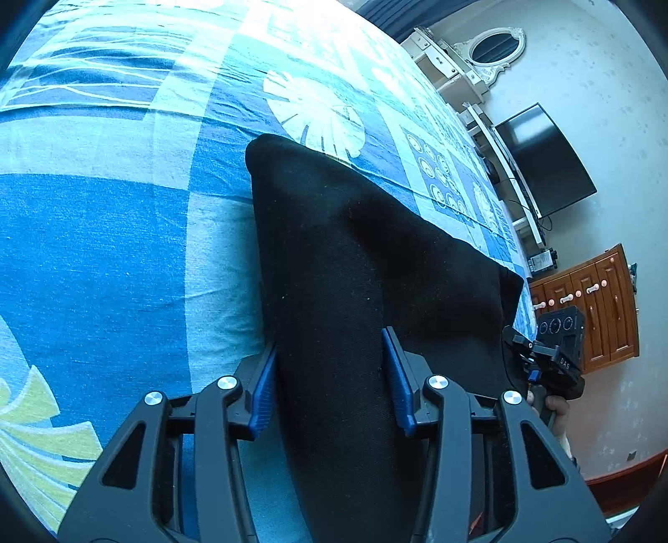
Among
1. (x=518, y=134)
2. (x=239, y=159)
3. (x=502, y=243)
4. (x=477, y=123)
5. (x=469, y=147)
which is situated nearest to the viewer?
(x=239, y=159)

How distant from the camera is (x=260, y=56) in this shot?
0.19 m

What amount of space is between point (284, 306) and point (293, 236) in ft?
0.10

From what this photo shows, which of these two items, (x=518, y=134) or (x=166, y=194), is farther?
(x=518, y=134)

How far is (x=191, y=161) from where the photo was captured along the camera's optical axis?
11.6 centimetres

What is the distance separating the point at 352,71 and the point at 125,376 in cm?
45.9

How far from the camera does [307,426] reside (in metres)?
0.08

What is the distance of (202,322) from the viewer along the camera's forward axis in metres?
0.10

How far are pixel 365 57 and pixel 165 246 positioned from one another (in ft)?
1.93

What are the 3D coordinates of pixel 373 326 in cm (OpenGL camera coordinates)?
(1.7, -2.4, -10.6)

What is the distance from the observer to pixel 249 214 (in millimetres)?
132

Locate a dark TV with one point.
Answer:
(547, 163)

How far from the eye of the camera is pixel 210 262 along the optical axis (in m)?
0.11

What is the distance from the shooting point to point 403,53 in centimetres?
93.4

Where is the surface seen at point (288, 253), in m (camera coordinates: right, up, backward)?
(-0.019, 0.006, -0.108)

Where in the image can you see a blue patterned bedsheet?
(105, 259)

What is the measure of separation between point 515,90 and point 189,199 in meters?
2.74

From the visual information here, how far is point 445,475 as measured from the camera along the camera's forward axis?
0.04 meters

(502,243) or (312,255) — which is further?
(502,243)
